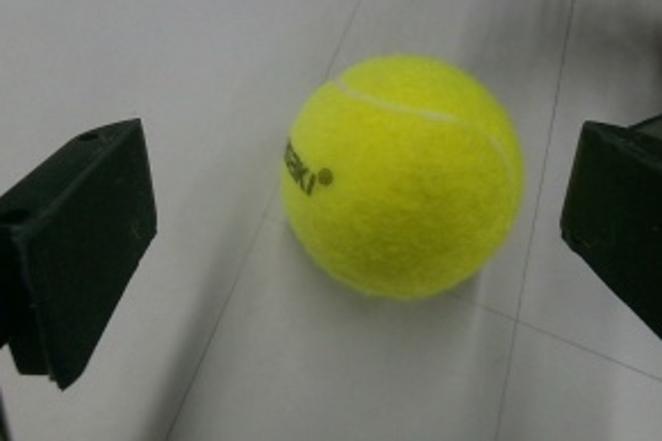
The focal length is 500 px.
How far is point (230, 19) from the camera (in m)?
0.194
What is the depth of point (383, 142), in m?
0.113
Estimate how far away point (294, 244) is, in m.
0.164
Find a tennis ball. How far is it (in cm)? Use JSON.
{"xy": [403, 169], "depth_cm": 11.2}
